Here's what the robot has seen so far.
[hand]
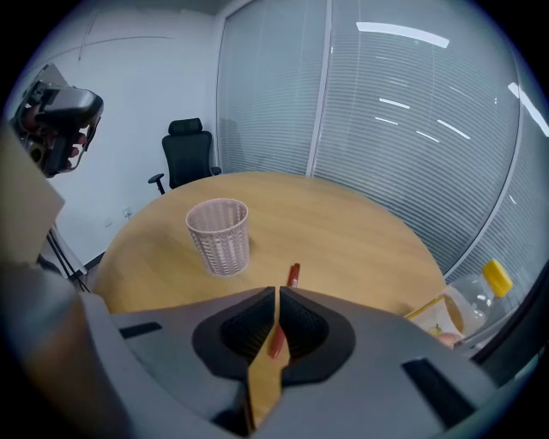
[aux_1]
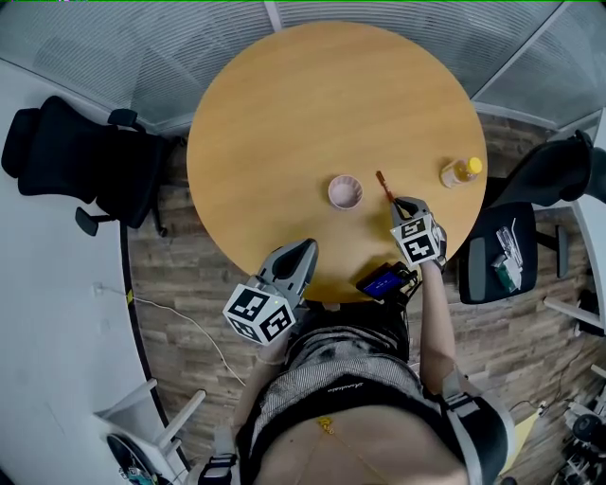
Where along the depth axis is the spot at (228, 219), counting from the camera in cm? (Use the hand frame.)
22.0 centimeters.
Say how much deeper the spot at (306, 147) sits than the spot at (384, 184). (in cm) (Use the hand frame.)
17.6 centimeters.
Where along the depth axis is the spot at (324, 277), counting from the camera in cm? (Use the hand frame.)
20.8 centimeters.
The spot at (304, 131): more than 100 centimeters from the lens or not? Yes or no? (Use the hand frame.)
No.
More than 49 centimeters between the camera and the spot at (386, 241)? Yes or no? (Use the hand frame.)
No.
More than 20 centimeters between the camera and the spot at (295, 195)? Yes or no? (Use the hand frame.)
Yes.
